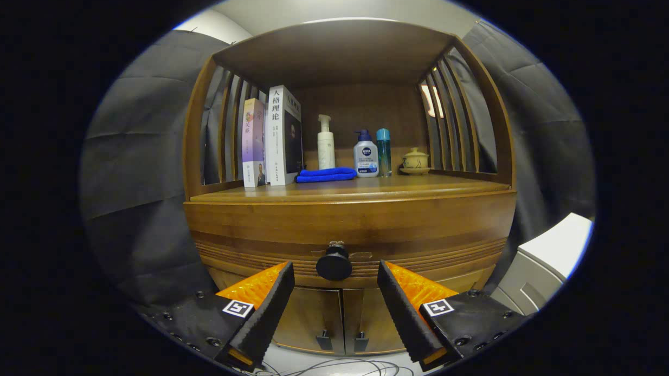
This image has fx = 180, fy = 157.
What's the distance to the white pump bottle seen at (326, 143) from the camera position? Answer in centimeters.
44.4 cm
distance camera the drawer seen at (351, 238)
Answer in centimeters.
20.6 cm
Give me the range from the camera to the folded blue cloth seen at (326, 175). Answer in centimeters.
39.3 cm
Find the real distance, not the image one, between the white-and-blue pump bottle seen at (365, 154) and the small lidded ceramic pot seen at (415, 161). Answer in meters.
0.135 m
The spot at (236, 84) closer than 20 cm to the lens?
no
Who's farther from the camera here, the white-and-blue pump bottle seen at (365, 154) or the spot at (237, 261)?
the white-and-blue pump bottle seen at (365, 154)
